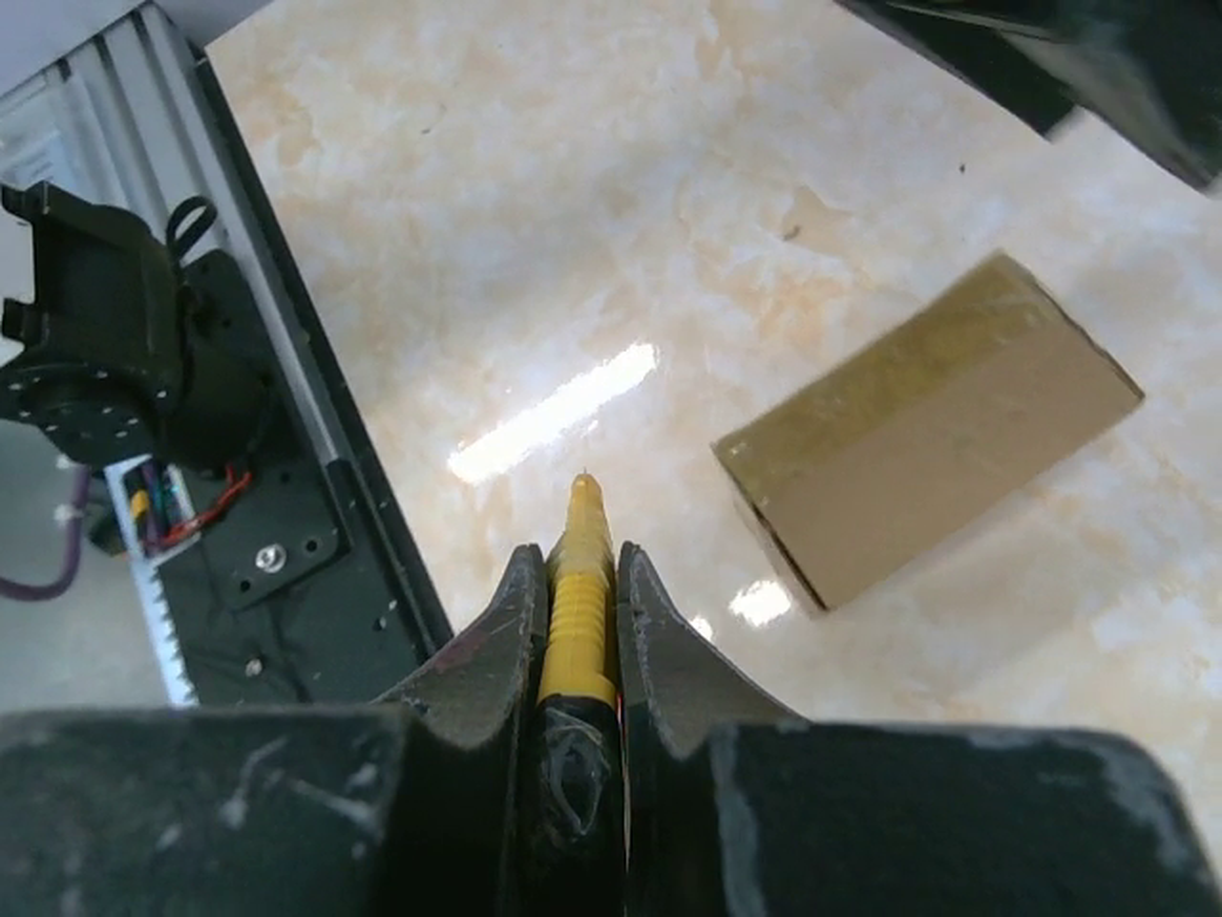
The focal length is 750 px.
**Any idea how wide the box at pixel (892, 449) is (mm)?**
Around 60 millimetres across.

